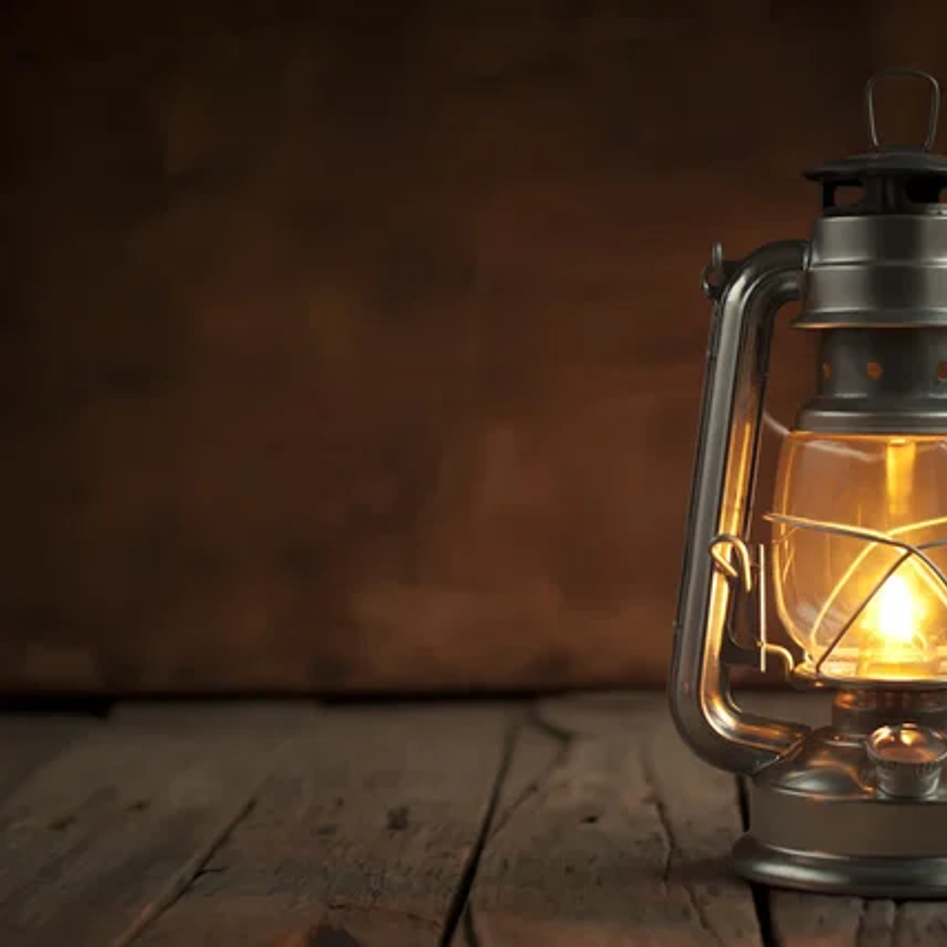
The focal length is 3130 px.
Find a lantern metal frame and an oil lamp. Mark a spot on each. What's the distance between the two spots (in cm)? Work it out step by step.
Lantern metal frame: pixel (837, 764), depth ≈ 99.3 cm
Oil lamp: pixel (897, 543), depth ≈ 98.0 cm
Gap in the image plane ≈ 7.3 cm
Depth gap = 99.3 - 98.0 = 1.3 cm
Straight-line distance = √(gap in the image plane² + depth gap²) = √(7.3² + 1.3²) = 7.4 cm
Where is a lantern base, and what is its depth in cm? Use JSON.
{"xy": [897, 835], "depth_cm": 97.8}
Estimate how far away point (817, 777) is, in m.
0.990
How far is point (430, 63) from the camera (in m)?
1.304
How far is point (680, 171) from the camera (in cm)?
130.7
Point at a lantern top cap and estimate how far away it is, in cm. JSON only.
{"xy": [899, 153], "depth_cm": 98.7}
